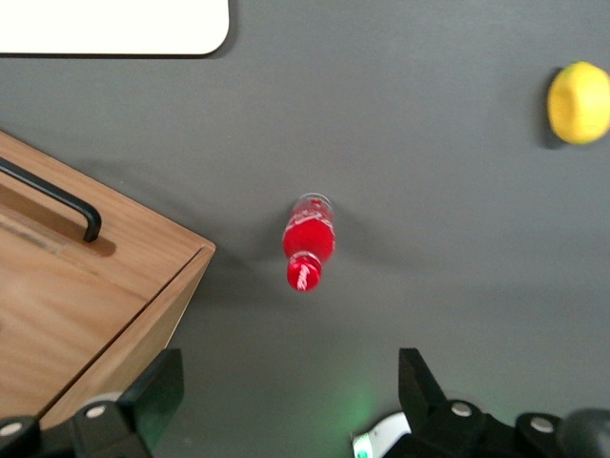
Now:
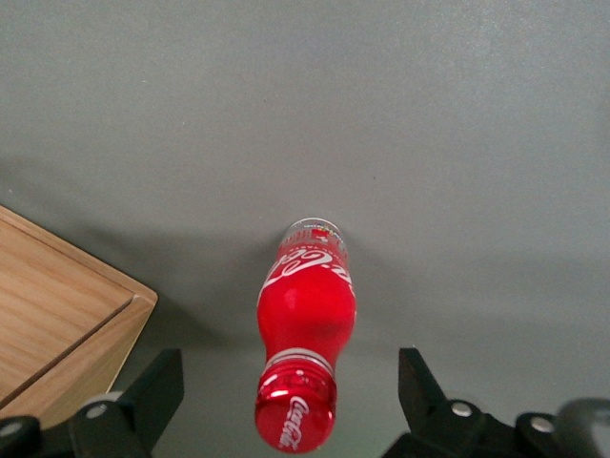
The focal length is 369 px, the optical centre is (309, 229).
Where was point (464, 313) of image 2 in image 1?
[413, 250]
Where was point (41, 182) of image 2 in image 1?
[140, 176]
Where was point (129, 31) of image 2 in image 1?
[194, 81]
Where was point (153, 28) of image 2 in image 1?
[209, 78]
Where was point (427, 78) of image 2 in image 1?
[380, 103]
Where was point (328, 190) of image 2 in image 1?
[321, 174]
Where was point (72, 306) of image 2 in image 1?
[174, 249]
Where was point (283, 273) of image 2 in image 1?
[295, 222]
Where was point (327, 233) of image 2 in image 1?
[320, 202]
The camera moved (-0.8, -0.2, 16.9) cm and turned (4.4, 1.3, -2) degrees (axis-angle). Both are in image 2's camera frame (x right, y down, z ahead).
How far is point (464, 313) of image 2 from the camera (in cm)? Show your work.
In image 1: (413, 250)
Lens distortion: small
Without the rotation = (413, 250) rotated by (-4.4, -1.3, 2) degrees = (403, 282)
Shift in x = 403 - 464 = -61 px
Pixels from centre = 403 - 309 = 94 px
Depth = (focal length * move right - pixels from centre * move ahead) / shift = (369 * (-0.8) - 94 * 16.9) / (-61) = (-295.2 - 1588.6) / (-61) = -1883.8 / (-61) = 30.9 cm
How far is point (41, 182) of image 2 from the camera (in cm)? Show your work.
In image 1: (140, 176)
Lens distortion: small
Without the rotation = (140, 176) rotated by (-4.4, -1.3, 2) degrees = (133, 198)
Shift in x = 133 - 41 = 92 px
Pixels from centre = 133 - 309 = -176 px
Depth = (focal length * move right - pixels from centre * move ahead) / shift = (369 * (-0.8) - (-176) * 16.9) / 92 = (-295.2 - (-2974.4)) / 92 = 2679.2 / 92 = 29.1 cm
